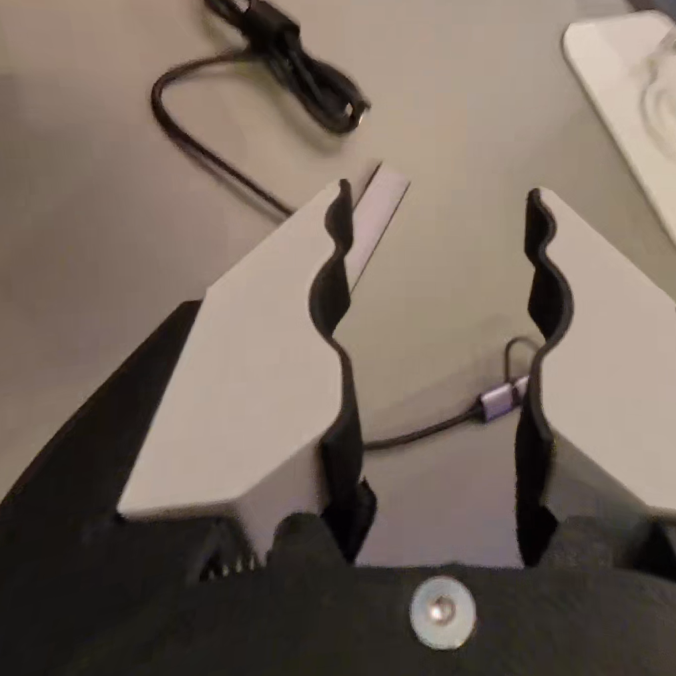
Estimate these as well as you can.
> Along the optical axis, what's the offset from pixel (88, 257) to pixel (352, 140)? Tell me briefly.
Roughly 5 cm.
> Checking: how far is pixel (107, 143) from my camera right now? Tell me briefly.
Approximately 27 cm.
> Which is closest to the camera between pixel (255, 520) and pixel (467, 91)? Tell me briefly.
Pixel (255, 520), it seems.
> How far from the camera would you say pixel (347, 430) is? Tell me briefly.
About 8 cm from the camera.
